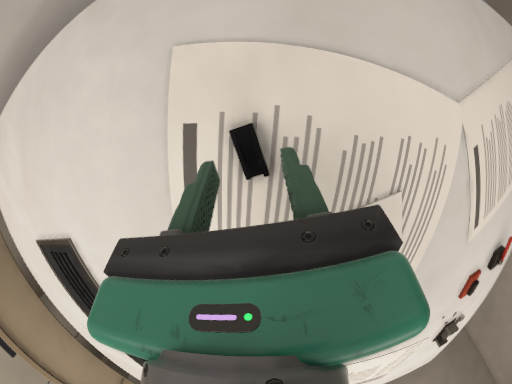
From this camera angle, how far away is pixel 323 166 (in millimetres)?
212

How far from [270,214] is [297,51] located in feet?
0.62

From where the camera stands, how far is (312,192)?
95 mm

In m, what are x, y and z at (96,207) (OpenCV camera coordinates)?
(-0.261, 0.025, 0.250)

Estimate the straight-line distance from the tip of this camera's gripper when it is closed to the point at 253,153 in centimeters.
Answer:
5.7

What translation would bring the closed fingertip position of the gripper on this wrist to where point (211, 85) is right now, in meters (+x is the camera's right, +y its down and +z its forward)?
(-0.042, -0.093, 0.035)

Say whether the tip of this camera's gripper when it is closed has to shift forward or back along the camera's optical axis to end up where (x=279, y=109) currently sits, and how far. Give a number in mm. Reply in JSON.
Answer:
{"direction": "forward", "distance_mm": 42}

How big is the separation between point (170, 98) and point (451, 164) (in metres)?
0.40

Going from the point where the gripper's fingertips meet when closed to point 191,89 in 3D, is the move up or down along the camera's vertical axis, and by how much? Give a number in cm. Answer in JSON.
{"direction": "up", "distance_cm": 9.1}

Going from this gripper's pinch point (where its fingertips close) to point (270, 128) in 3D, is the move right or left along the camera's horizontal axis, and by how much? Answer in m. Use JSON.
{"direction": "right", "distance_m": 0.021}

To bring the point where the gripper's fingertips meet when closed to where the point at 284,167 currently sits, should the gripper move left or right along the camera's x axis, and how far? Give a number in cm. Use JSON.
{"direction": "right", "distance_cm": 2.3}

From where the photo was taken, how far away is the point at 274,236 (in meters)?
0.06

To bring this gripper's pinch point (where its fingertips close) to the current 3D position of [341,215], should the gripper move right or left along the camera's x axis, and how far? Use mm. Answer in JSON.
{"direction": "right", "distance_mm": 35}

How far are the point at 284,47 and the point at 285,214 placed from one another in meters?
0.19

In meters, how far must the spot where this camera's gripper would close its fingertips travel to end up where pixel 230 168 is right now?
0.07

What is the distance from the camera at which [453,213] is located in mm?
231

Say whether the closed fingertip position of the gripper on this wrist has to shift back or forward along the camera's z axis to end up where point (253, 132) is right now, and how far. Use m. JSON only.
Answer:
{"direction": "forward", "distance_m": 0.033}

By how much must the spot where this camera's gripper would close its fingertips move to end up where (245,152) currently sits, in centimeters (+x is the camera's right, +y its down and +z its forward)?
(-0.5, -2.1, 5.4)

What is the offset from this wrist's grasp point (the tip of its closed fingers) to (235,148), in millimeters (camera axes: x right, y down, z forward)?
(-15, -24, 48)

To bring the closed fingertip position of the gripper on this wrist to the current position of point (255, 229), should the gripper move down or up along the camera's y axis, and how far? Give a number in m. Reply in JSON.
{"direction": "down", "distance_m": 0.033}
